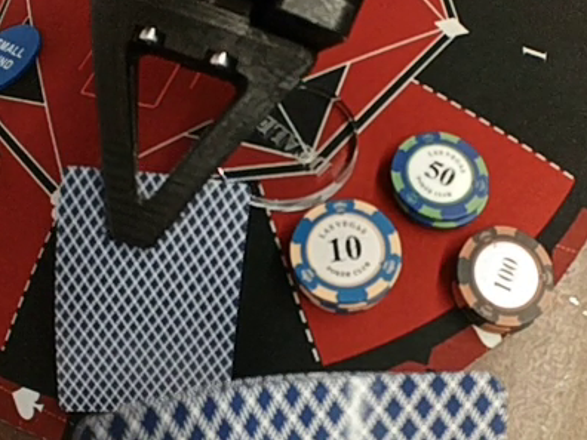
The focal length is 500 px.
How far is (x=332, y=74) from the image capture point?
0.227 m

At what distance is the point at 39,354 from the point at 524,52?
26.7 cm

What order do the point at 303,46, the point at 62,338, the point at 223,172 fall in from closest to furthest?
the point at 303,46
the point at 62,338
the point at 223,172

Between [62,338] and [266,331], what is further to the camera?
[266,331]

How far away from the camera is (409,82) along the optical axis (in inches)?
8.78

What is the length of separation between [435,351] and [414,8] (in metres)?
0.176

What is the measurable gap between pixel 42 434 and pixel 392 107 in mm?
203

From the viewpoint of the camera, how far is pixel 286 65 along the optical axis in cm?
13.3

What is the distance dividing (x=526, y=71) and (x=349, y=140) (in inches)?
4.03

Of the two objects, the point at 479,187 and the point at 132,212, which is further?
the point at 479,187

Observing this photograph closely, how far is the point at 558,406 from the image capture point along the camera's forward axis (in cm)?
16.3

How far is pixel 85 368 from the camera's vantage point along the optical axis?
6.09 inches

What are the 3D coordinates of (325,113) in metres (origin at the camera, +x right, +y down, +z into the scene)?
(0.013, -0.046, 0.213)

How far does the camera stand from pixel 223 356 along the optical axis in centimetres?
16.1

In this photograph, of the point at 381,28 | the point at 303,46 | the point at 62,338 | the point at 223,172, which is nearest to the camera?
the point at 303,46

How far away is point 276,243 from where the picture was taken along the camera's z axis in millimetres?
194

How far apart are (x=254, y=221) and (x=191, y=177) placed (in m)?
0.056

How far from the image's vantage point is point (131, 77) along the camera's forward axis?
13.6 centimetres

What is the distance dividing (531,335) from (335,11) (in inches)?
5.52

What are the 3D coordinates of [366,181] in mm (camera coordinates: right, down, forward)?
(30, -16, 203)

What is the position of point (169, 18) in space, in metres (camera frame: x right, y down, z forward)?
(-0.034, -0.054, 0.125)

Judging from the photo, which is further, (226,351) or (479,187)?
(479,187)

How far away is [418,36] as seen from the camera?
0.235 m
